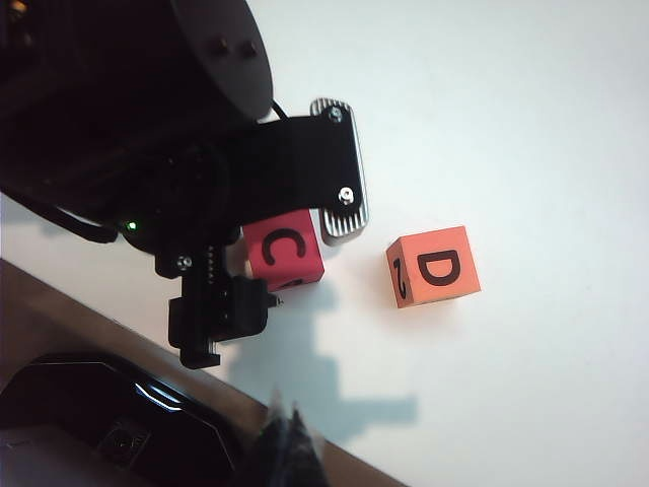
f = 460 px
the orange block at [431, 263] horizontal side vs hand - right
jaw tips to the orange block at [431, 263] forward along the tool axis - 22.1 cm
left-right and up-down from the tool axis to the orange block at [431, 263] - right by 7.9 cm, then down by 10.9 cm
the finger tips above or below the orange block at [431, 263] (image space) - below
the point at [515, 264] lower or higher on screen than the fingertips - higher
